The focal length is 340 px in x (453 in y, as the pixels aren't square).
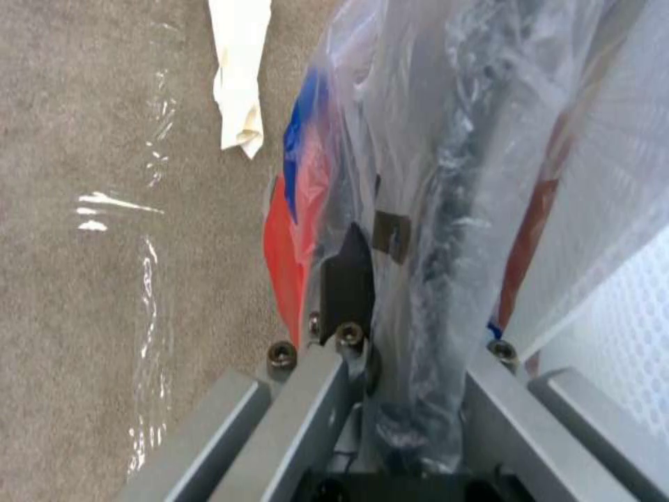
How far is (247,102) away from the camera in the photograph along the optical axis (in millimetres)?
420

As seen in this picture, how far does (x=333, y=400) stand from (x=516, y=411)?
1.64 inches

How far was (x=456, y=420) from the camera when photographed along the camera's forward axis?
0.286 feet

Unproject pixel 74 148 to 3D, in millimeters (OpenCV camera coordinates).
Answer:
(-302, -89, 392)

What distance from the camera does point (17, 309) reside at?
0.36 metres

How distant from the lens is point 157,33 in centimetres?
43.1

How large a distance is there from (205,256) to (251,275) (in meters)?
0.06

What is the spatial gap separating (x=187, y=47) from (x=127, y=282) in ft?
0.77

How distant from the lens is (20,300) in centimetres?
36.1

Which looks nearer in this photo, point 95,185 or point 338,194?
point 338,194

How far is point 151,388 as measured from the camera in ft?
1.26

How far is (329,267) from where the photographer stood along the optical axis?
122 millimetres

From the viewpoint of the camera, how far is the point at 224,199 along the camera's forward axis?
0.43 meters

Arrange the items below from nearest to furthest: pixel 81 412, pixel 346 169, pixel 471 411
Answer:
pixel 471 411 → pixel 346 169 → pixel 81 412

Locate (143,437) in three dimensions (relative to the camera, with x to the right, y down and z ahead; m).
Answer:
(-0.212, 0.157, 0.377)

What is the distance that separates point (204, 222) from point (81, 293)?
14.4 centimetres

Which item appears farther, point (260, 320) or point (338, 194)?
point (260, 320)

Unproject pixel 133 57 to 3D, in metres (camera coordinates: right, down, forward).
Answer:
(-0.250, -0.181, 0.421)

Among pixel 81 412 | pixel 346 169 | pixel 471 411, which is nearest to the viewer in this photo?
pixel 471 411

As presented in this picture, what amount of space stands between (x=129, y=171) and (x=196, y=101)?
0.343 ft

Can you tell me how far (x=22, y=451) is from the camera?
347 millimetres

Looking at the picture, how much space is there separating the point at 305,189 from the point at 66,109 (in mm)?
408
